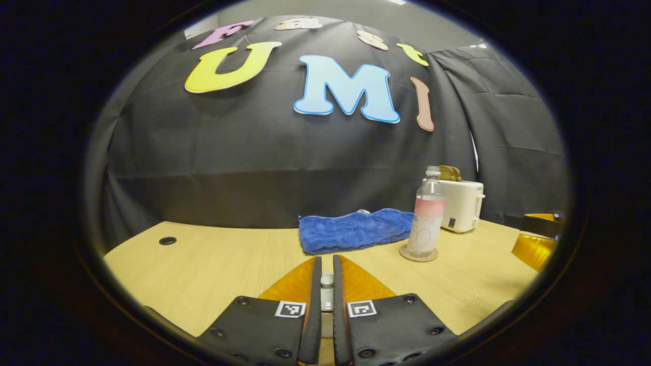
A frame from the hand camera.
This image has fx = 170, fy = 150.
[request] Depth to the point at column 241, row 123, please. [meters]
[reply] 0.389m
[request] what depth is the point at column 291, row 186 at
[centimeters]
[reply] 45.8cm
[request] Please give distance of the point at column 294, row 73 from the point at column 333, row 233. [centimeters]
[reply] 57.7cm
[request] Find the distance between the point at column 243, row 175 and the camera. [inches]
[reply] 16.2in
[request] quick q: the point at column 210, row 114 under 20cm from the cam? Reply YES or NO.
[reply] NO
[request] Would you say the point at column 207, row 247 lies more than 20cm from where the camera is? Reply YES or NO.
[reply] YES
